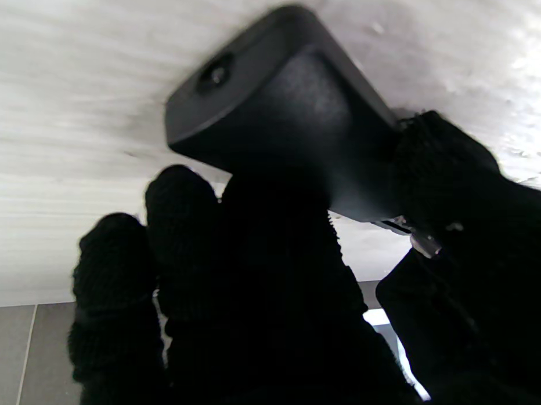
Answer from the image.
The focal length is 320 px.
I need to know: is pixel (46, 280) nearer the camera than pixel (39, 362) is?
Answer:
Yes.
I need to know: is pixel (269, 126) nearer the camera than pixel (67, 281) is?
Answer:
Yes.
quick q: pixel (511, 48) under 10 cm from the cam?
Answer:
Yes.
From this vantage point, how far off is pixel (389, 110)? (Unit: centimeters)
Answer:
7.6
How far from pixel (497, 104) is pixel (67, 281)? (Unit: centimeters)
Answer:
30.1
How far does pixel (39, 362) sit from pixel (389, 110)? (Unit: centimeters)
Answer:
43.7
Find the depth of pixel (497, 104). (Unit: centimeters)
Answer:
8.0
